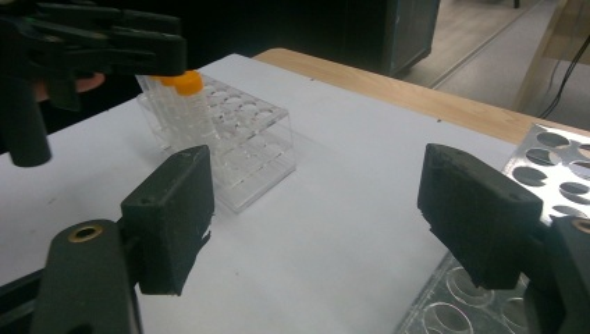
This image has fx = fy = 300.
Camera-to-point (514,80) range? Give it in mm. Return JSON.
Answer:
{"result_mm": 1749}
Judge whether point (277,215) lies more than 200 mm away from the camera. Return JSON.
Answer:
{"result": true}
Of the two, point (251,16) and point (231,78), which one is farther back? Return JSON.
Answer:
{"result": "point (251,16)"}
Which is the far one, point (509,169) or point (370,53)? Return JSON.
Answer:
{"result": "point (370,53)"}
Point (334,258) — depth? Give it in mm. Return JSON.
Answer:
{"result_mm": 239}
